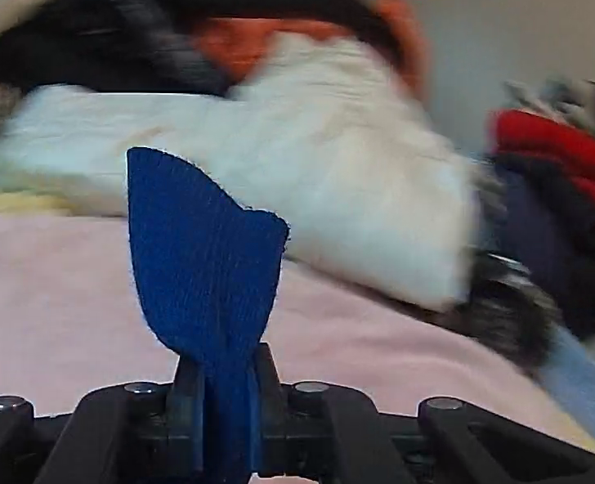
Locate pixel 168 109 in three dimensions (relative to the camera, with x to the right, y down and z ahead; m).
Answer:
(-0.128, -0.133, 0.594)

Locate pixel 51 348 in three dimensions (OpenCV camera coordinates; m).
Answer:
(-0.135, 0.061, 0.318)

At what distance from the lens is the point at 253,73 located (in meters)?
0.656

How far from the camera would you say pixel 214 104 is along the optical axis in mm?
603

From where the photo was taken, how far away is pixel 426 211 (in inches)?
24.10

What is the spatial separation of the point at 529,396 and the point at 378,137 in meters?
0.323

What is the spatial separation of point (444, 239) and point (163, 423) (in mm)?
538

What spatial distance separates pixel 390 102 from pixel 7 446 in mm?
693

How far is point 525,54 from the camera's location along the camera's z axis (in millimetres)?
2331

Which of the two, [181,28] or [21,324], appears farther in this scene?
[181,28]

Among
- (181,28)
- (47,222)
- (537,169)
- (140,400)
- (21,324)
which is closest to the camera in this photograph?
(140,400)

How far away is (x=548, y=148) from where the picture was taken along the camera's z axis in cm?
168.4

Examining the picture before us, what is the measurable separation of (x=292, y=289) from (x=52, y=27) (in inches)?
16.35

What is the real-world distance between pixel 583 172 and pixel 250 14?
4.023 feet

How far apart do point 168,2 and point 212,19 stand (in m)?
0.059

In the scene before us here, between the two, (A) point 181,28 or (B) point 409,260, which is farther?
(A) point 181,28

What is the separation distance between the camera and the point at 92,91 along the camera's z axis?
0.616 meters

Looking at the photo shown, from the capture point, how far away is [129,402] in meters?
0.096

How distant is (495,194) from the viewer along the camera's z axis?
5.372ft

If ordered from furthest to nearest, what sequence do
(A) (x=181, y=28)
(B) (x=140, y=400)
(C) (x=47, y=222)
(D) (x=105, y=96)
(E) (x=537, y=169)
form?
(E) (x=537, y=169), (A) (x=181, y=28), (D) (x=105, y=96), (C) (x=47, y=222), (B) (x=140, y=400)

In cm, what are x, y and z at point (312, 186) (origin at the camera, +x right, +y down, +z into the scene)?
(1.5, -5.2, 58.0)

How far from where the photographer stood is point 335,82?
26.13 inches

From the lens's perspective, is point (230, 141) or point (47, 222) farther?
point (230, 141)
